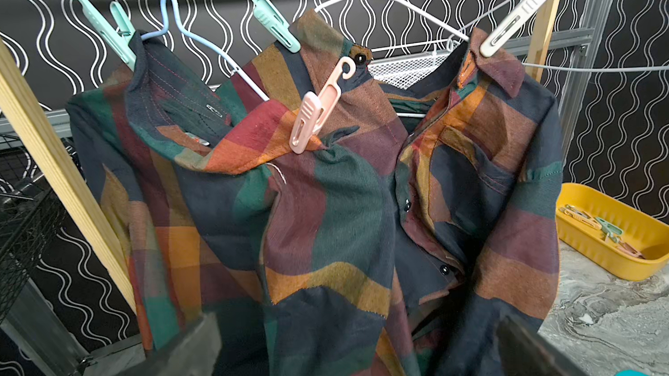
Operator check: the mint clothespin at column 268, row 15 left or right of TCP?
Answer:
Left.
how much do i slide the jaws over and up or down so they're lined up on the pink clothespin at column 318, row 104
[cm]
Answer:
Left 2.5 cm, up 3.5 cm.
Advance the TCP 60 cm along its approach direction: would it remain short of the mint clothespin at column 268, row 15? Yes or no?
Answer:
No.
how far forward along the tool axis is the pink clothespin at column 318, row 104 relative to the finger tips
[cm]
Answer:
12.1 cm.
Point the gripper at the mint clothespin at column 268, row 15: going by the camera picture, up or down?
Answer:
Up.
